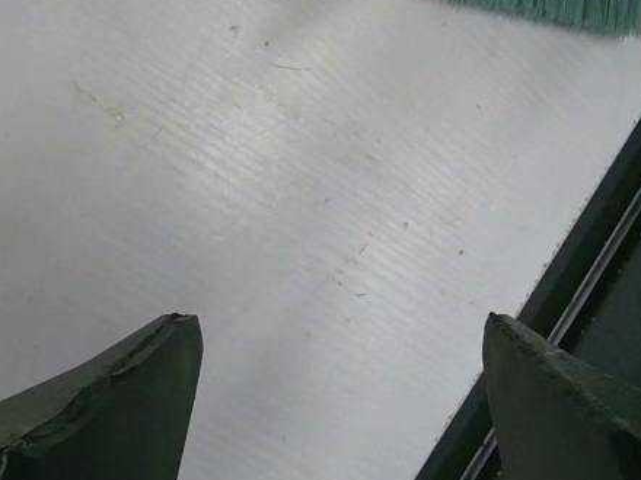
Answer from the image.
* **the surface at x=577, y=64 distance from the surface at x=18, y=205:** 24 cm.
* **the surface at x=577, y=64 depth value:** 29 cm.
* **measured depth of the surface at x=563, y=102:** 29 cm.
